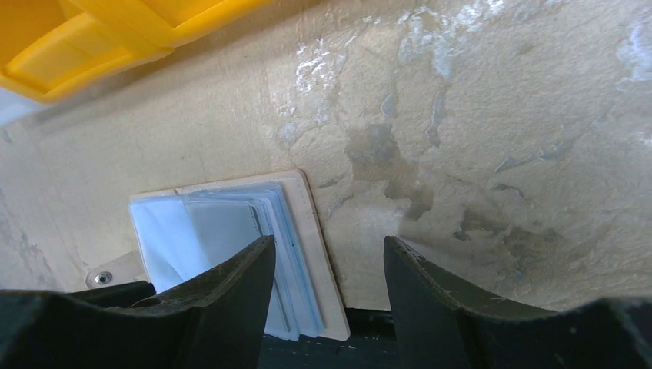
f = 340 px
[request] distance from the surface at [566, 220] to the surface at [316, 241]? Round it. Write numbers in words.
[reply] eleven centimetres
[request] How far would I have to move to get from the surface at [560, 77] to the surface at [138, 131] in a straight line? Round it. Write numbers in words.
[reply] twenty-three centimetres
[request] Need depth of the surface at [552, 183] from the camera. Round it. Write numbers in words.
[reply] twelve centimetres
